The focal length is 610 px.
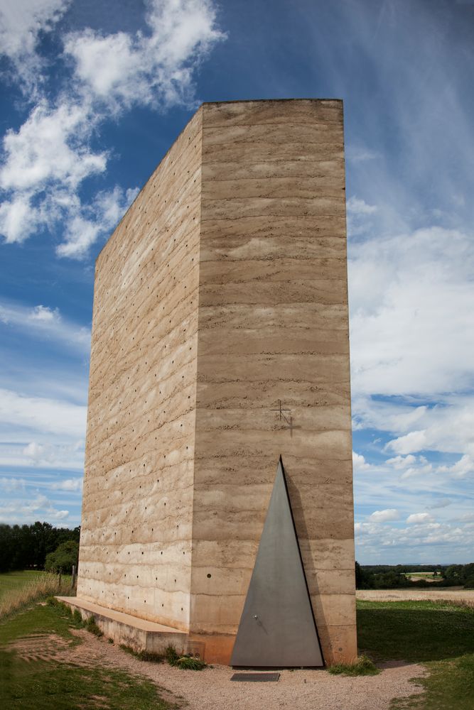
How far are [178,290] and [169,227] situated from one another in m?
2.07

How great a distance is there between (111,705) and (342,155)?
10611 millimetres

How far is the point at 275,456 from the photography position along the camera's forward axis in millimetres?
11172

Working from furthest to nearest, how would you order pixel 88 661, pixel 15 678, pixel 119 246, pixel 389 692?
pixel 119 246, pixel 88 661, pixel 389 692, pixel 15 678

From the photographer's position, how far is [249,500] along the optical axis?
1102 cm

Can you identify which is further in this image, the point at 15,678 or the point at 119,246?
the point at 119,246

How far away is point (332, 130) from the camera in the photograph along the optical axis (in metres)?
12.9

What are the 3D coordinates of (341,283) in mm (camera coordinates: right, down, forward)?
(2054, -1404, 12062)

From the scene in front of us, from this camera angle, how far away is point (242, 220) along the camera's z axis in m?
12.6

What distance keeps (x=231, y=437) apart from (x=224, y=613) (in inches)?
120

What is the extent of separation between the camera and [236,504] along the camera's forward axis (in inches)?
434

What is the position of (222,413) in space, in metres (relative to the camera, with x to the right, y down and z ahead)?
(-0.28, 1.10, 11.53)

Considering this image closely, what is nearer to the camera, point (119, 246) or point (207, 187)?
point (207, 187)

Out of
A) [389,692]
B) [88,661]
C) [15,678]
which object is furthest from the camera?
[88,661]

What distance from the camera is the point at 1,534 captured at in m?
5.17

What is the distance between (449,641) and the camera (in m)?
12.9

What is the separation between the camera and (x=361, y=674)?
9656 millimetres

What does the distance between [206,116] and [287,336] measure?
17.5 ft

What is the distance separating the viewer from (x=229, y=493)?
11094 millimetres

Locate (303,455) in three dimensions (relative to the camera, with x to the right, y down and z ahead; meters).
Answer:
(1.20, 1.83, 11.15)

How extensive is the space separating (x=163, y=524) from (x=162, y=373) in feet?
11.1

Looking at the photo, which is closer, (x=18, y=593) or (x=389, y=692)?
(x=389, y=692)

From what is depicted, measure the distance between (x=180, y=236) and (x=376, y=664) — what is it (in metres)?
9.51
